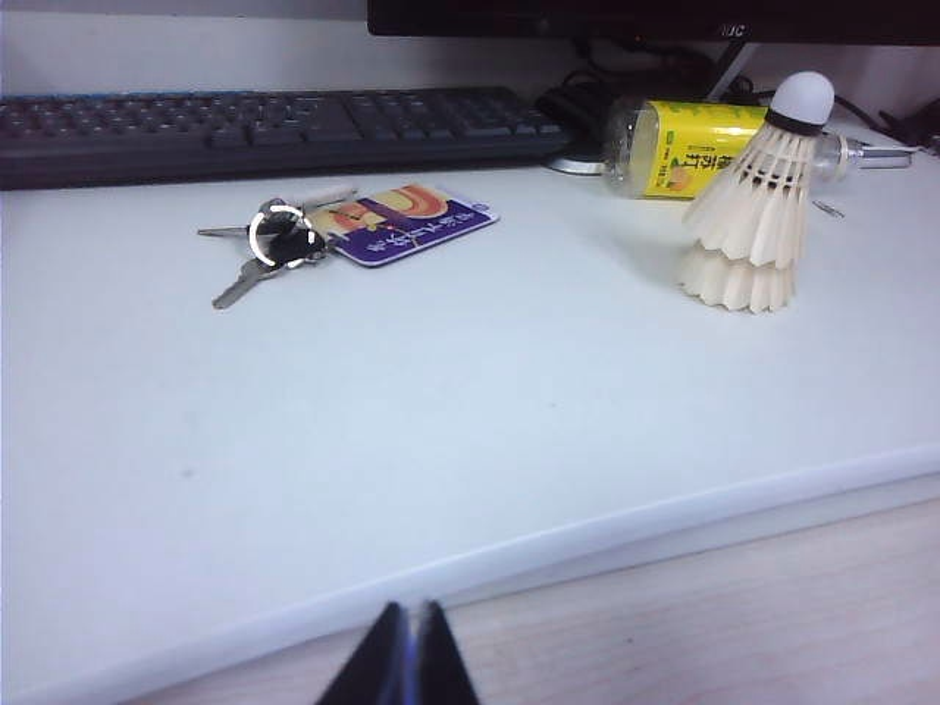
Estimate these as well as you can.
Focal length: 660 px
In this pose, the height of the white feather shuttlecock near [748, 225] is 10.9cm.
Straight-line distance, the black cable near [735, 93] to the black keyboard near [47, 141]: 55.5cm.
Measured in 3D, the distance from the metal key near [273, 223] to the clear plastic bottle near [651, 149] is 25.2cm.
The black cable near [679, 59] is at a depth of 60.8cm.
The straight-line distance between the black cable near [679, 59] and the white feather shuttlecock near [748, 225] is 34.8cm.
